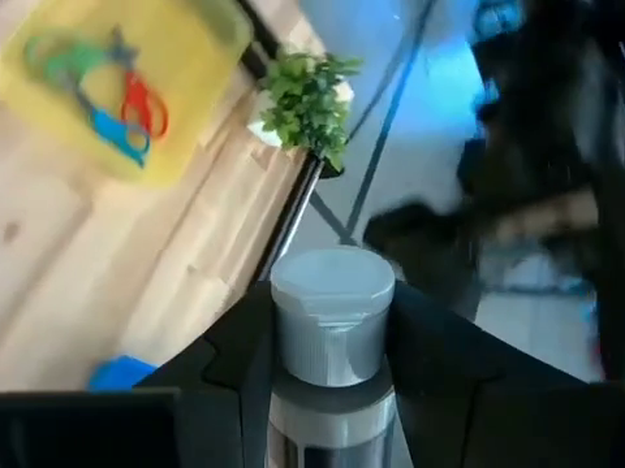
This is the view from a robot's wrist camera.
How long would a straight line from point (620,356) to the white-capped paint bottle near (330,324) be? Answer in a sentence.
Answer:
Taking depth into account, point (620,356) and the white-capped paint bottle near (330,324) are 10.2 cm apart.
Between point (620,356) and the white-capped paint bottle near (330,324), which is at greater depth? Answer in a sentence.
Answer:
Between point (620,356) and the white-capped paint bottle near (330,324), the one lying at greater depth is point (620,356).
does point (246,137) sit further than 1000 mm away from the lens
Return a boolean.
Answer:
false
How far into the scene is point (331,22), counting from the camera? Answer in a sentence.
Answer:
From where the picture was taken, point (331,22) is about 222.5 cm away.
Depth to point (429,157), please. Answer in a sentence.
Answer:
Along the camera's viewing axis, point (429,157) is 307.7 cm out.
